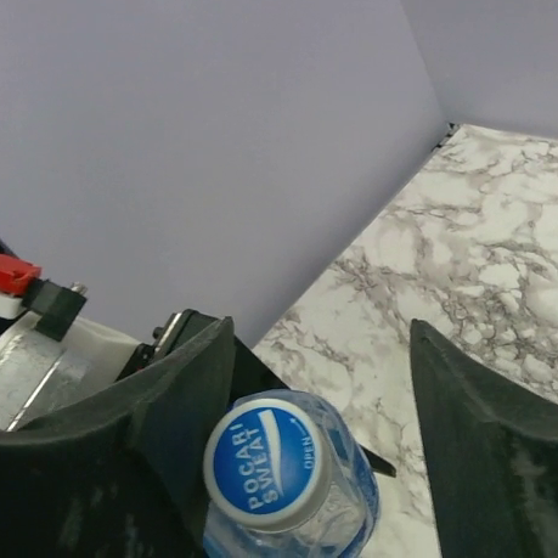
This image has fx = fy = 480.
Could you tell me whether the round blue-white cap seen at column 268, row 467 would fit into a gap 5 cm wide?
yes
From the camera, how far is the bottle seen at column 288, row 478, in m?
0.109 m
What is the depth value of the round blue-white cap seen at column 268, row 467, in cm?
11.0 cm
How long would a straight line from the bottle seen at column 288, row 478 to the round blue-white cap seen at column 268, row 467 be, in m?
0.005 m
